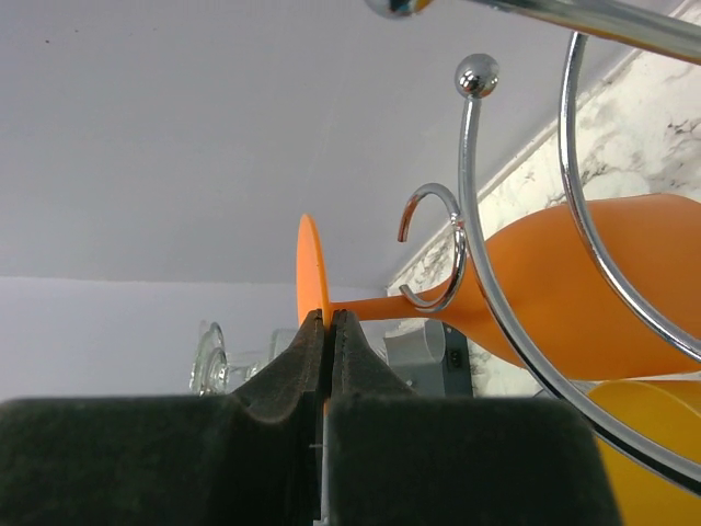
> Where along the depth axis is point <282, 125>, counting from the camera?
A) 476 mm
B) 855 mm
A
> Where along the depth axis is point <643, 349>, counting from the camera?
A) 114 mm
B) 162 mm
B
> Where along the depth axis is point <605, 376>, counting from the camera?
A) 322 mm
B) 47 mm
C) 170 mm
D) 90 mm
C
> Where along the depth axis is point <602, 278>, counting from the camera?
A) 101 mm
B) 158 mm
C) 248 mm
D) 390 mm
B
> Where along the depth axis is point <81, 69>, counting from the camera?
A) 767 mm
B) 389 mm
B
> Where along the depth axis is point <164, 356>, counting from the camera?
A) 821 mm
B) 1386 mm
A
